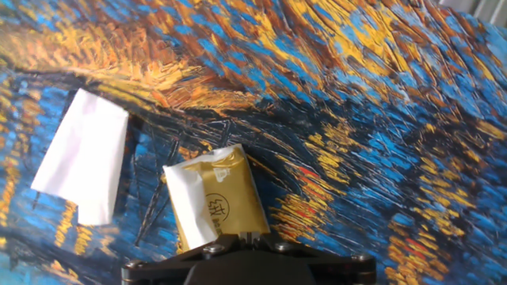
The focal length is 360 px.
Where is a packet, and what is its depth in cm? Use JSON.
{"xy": [217, 208], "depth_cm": 36.4}
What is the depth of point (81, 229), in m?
0.447
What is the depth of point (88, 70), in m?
0.430
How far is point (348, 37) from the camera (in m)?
0.395
